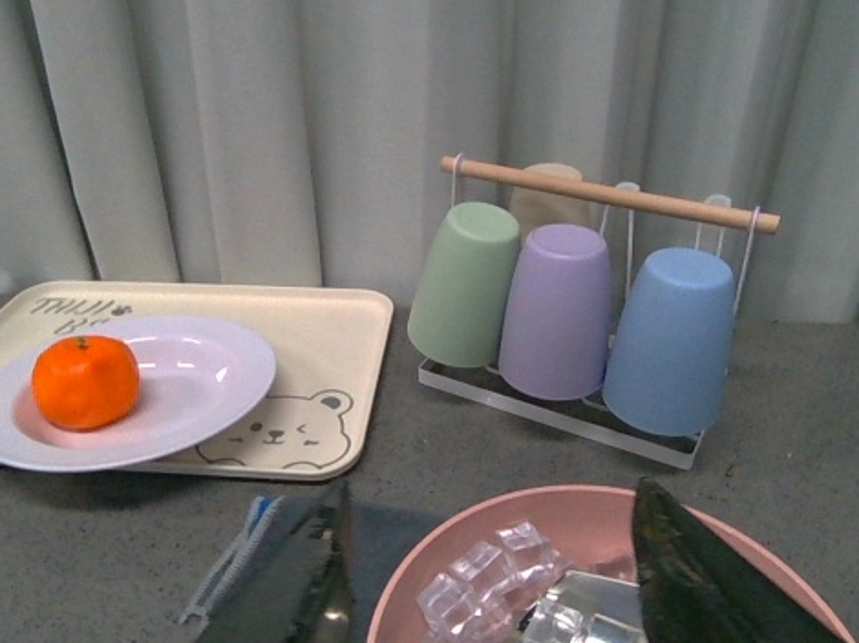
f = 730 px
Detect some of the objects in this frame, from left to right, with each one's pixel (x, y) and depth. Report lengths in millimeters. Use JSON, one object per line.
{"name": "orange persimmon", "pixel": [81, 382], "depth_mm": 525}
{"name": "clear plastic ice cube", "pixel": [448, 605], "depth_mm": 336}
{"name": "pastel plastic cup", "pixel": [457, 311], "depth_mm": 526}
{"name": "clear plastic ice cube", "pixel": [485, 569], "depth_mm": 348}
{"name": "pastel plastic cup", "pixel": [558, 316], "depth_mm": 482}
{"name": "cup drying rack", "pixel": [589, 419], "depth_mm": 551}
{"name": "pastel plastic cup", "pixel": [666, 371], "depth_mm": 456}

